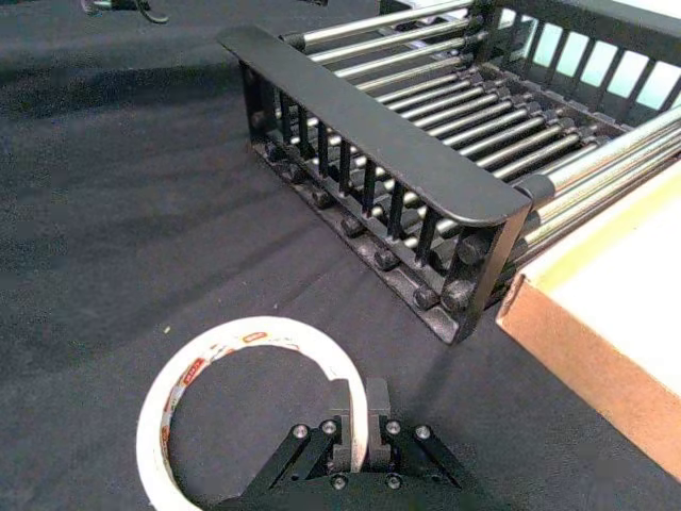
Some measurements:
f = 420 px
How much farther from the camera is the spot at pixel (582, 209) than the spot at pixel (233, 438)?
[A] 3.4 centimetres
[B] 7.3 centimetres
[A]
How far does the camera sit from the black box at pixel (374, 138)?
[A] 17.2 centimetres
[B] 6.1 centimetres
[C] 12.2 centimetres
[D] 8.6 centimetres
[A]
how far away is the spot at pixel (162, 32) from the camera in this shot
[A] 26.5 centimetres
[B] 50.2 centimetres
[B]
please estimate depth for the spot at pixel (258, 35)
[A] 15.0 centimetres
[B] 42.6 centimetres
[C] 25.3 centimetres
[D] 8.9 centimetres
[C]
